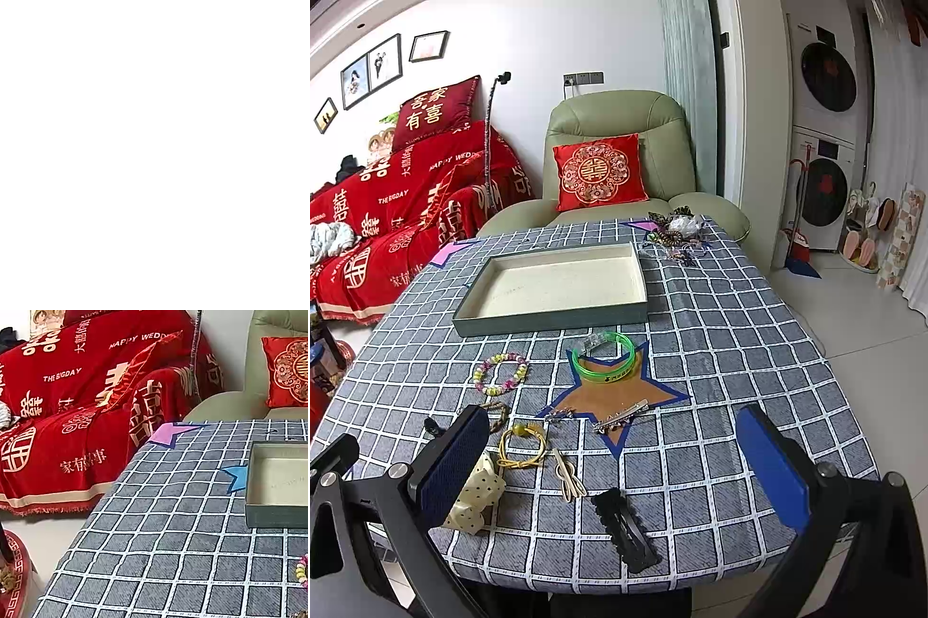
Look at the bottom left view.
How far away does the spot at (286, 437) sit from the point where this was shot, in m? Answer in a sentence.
The distance between the lens and the spot at (286, 437) is 0.626 meters.
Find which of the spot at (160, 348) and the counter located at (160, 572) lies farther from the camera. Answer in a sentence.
Of the spot at (160, 348) and the counter located at (160, 572), the more distant from the viewpoint is the spot at (160, 348).
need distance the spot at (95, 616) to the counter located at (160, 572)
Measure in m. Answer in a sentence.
The segment joining the spot at (95, 616) and the counter located at (160, 572) has a length of 0.091 meters.
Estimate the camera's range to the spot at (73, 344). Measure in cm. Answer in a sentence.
The spot at (73, 344) appears at a camera distance of 190.4 centimeters.
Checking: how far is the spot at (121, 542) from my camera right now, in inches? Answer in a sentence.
The spot at (121, 542) sits 16.4 inches from the camera.
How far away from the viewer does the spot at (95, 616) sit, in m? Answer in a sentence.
The spot at (95, 616) lies at roughly 0.310 meters from the camera.
